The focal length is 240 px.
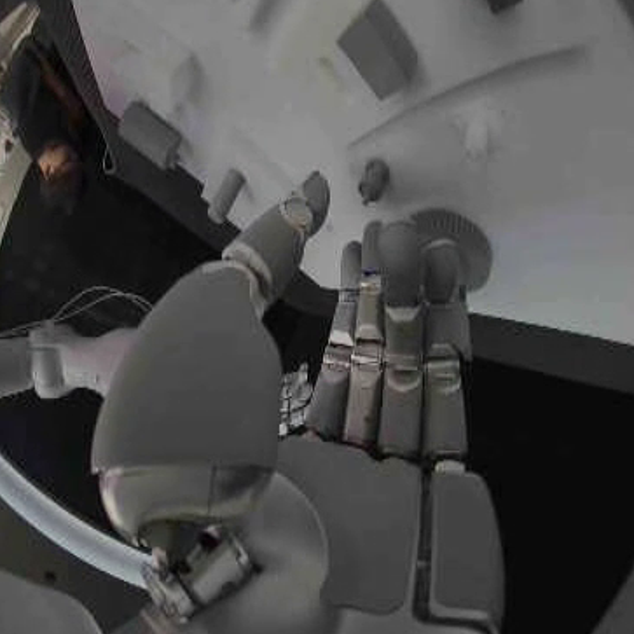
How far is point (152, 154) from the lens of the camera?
169 millimetres

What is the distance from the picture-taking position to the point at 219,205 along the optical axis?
0.165 meters

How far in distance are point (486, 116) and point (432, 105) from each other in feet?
0.073

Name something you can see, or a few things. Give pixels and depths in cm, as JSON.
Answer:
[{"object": "small peg", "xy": [374, 180], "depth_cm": 11.6}]

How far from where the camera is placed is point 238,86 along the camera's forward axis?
0.359 feet

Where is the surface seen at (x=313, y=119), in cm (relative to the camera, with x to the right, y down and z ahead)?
(0.0, -8.5, 11.1)

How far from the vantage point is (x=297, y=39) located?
0.072 meters

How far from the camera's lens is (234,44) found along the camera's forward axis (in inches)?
3.30

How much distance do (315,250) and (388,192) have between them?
0.143 m

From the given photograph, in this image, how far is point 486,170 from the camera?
0.084 m

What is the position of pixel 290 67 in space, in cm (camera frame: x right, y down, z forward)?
(-1.0, -9.3, 8.6)

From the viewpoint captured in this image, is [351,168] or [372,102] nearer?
[372,102]

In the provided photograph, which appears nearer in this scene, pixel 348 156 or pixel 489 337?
pixel 348 156

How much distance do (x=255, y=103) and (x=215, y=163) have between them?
7.4cm

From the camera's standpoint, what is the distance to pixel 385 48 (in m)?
0.048

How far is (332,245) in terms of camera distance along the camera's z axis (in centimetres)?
23.5

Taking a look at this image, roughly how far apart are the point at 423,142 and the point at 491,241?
0.065 metres

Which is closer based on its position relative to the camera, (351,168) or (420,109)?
(420,109)
